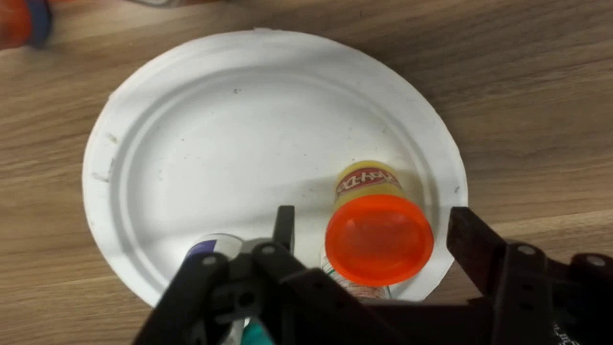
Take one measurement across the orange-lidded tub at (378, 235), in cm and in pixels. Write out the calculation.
Physical size ≈ 4.8 cm
Edges: (332, 215), (434, 239)
Apparent size = √((434 - 332)² + (239 - 215)²) = 105 px
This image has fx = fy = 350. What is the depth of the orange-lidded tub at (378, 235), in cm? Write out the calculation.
Depth = focal length × physical size / apparent size = 350 × 4.8 / 105 = 16.0 cm
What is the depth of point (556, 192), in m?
0.213
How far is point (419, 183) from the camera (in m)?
0.198
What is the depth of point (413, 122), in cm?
17.1
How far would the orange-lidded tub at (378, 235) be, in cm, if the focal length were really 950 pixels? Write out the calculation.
Depth = focal length × physical size / apparent size = 950 × 4.8 / 105 = 43.4 cm
